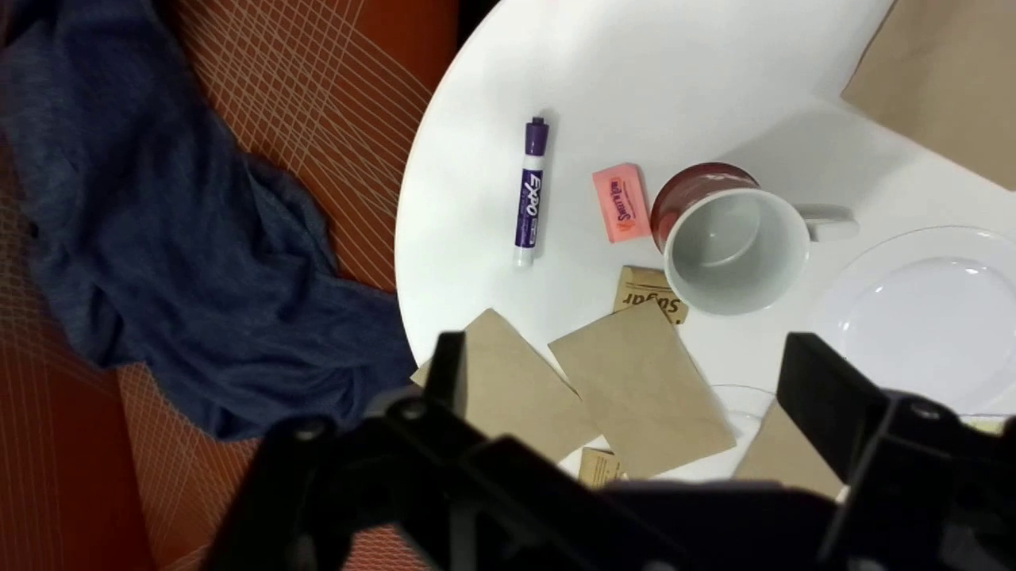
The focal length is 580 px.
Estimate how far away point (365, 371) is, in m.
0.831
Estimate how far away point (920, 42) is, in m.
0.402
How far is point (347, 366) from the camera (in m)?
0.817
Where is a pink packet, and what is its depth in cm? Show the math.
Position in the image: (621, 201)
Edge pixels: (614, 167), (629, 240)
Span in the image = √((629 - 614)² + (240 - 167)²) = 75 px
Actual span ≈ 6.1 cm
Depth = focal length · actual span / span in the image = 580 · 6.1 / 75 = 47.2 cm
